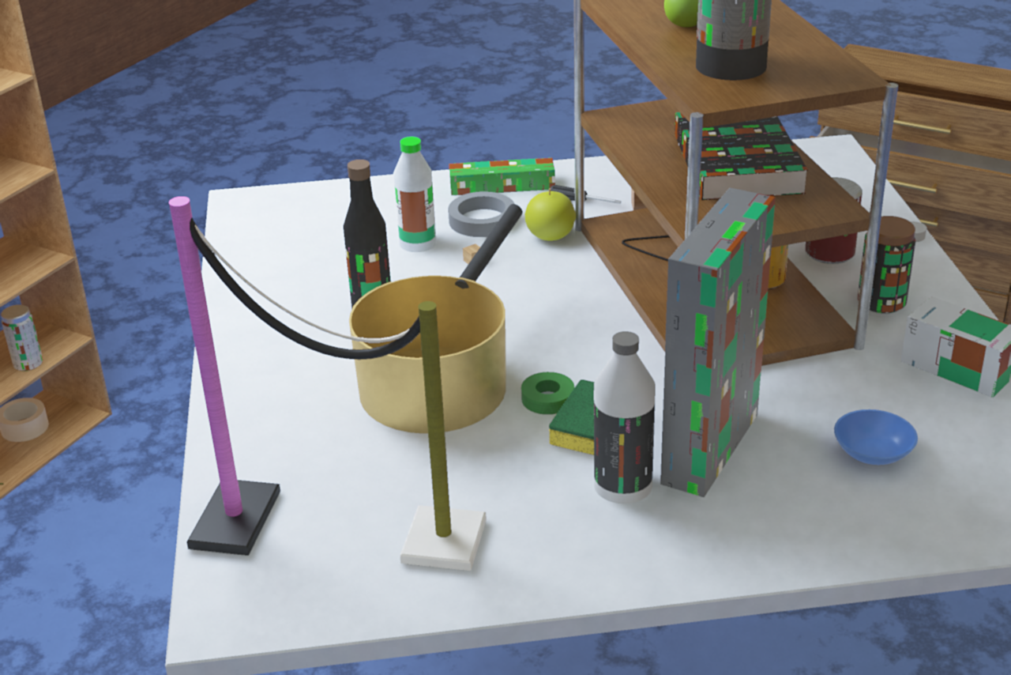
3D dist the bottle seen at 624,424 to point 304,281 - 0.69 m
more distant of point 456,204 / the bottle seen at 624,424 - Point 456,204
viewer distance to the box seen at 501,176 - 2.31 m
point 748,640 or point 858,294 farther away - Point 748,640
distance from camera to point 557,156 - 4.42 m
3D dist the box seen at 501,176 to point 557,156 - 2.14 m
